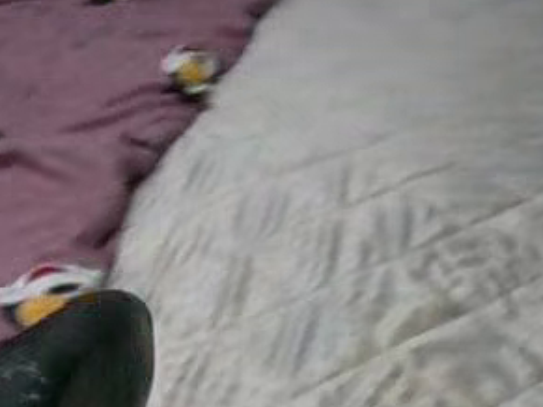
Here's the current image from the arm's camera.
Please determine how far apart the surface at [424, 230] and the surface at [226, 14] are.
About 53.1 cm apart.
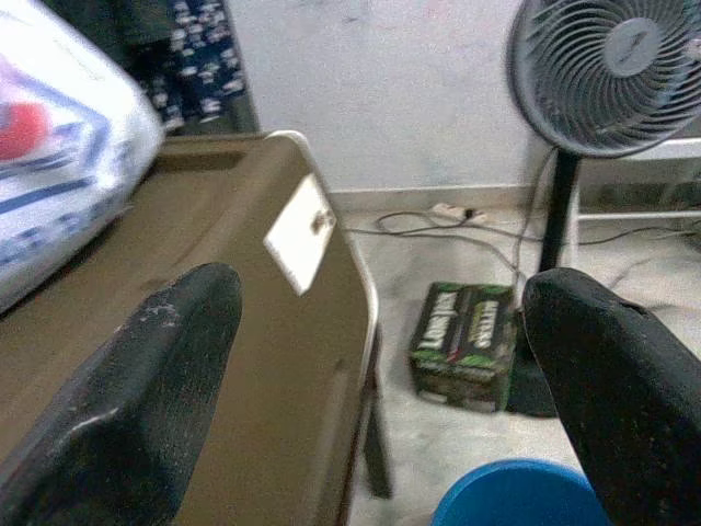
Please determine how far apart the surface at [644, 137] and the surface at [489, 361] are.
About 43.8 cm apart.
